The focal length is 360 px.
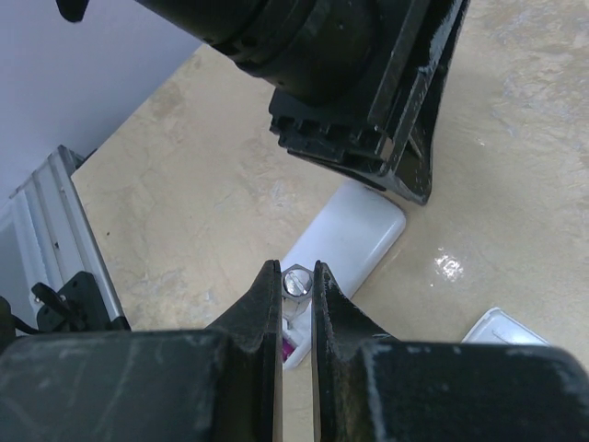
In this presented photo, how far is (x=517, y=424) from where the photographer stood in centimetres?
2.9

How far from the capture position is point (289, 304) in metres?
0.140

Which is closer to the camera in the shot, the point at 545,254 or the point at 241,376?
the point at 241,376

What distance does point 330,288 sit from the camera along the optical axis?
0.111m

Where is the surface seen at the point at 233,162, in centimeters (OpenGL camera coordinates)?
(-6.3, 5.9, -33.2)

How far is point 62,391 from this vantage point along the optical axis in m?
0.031

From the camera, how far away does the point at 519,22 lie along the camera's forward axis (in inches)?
10.45

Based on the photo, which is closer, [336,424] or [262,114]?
[336,424]

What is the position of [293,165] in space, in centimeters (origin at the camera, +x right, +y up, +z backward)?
(-0.7, 5.1, -30.4)

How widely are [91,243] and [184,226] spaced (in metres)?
0.119

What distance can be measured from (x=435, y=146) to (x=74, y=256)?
1.192ft

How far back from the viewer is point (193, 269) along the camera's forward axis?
0.309m

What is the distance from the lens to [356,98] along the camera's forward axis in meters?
0.156

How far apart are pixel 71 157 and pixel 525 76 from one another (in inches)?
19.29

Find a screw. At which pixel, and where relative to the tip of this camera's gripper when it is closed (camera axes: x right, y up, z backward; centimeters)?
[297,281], offset (0.0, -0.2, 1.4)

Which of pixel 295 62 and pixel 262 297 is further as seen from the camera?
pixel 295 62

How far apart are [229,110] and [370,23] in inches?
9.30

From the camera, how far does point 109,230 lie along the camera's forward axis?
1.210 ft
